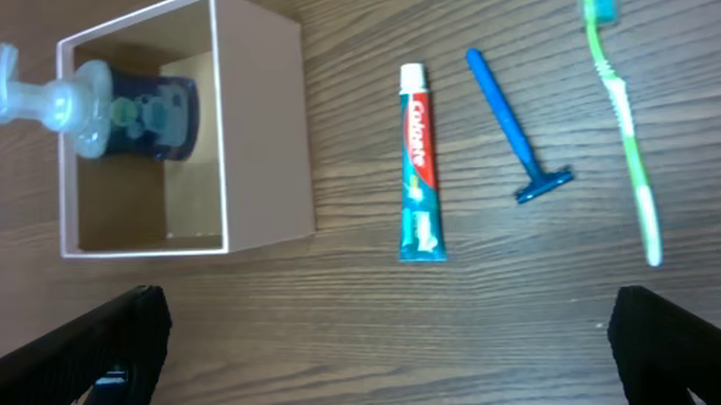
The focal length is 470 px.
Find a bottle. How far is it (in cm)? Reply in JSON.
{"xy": [120, 111], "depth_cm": 38.5}
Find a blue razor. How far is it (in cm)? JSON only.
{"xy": [546, 182], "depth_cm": 31.0}
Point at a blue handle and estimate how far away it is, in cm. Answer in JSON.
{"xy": [497, 101], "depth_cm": 32.5}
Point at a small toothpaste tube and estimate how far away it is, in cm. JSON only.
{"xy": [420, 219], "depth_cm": 34.2}
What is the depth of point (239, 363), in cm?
42.9
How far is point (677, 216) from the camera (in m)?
0.285
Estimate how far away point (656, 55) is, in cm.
29.5
